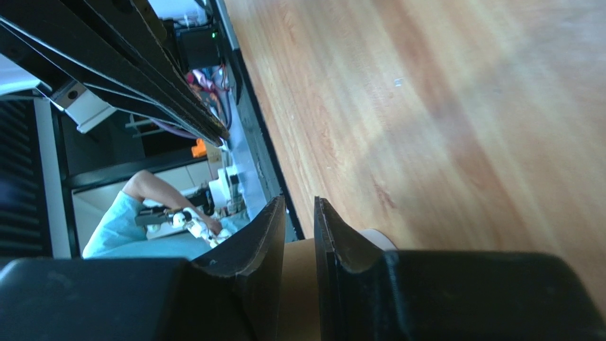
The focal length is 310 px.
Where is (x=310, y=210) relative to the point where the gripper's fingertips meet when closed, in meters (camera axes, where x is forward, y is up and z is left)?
(0.149, -0.022, -0.012)

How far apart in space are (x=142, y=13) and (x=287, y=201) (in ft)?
0.880

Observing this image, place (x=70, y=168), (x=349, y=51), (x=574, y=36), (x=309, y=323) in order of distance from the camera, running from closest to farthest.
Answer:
(x=574, y=36) → (x=309, y=323) → (x=349, y=51) → (x=70, y=168)

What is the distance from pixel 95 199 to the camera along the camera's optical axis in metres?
3.983

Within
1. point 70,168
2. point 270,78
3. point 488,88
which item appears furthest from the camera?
point 70,168

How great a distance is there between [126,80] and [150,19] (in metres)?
0.066

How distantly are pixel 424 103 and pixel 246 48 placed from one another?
317 millimetres

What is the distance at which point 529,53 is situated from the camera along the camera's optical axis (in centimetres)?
7.5

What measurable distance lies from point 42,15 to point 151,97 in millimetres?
50

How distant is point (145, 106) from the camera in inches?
7.33

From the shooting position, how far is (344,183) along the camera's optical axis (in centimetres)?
20.5

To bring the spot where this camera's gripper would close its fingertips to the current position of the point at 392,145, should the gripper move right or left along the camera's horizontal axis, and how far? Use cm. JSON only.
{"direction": "right", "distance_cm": 4.4}

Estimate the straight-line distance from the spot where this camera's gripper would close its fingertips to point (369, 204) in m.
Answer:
0.051

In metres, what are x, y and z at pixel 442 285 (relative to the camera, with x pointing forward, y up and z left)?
(0.032, -0.012, -0.015)

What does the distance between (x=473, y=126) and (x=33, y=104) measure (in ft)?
16.996

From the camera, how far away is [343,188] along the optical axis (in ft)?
0.686

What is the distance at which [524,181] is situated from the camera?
0.084m

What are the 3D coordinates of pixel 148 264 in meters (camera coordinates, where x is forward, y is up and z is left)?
(0.034, -0.011, 0.017)

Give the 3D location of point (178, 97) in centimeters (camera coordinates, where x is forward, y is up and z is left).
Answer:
(16.0, 3.8, 6.4)

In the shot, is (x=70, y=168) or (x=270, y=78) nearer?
(x=270, y=78)

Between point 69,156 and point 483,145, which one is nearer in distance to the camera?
point 483,145

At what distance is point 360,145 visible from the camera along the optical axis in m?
0.170

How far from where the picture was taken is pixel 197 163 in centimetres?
425.6

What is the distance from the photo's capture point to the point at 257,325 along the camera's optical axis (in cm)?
7.1

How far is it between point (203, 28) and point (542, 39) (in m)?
0.510

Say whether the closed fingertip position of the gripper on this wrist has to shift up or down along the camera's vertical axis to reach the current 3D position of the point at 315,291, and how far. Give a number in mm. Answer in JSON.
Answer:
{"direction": "down", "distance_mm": 39}

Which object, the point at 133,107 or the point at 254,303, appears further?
the point at 133,107
